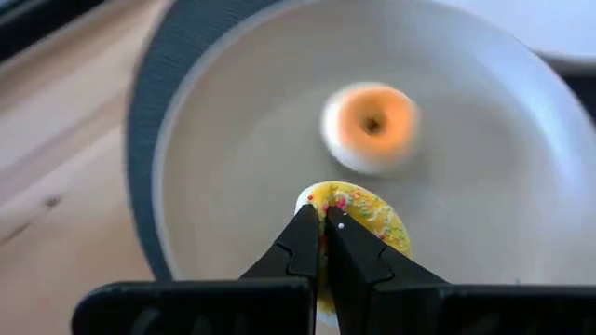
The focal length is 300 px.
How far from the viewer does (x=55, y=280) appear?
0.507ft

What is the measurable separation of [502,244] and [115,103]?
0.231 meters

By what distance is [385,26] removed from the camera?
16.9 cm

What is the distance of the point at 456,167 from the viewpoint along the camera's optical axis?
15.9 cm

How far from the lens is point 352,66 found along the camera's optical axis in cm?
17.3

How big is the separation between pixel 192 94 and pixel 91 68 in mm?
107

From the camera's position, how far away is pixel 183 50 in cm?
19.8

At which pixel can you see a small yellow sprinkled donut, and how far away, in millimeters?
(368,217), 108 millimeters

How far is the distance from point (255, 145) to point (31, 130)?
14.7cm

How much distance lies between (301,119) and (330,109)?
1.9 cm

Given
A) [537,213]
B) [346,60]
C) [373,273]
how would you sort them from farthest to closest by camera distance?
[346,60] → [537,213] → [373,273]

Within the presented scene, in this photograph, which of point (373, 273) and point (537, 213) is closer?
point (373, 273)

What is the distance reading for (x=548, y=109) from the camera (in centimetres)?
15.2

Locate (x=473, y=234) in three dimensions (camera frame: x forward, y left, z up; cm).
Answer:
(14.5, -8.4, -3.1)

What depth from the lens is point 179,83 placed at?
0.189 m

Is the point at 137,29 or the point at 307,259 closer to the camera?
the point at 307,259

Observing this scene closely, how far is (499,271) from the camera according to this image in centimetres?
13.6

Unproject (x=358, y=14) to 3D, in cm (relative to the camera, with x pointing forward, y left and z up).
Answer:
(16.8, -3.3, 8.8)
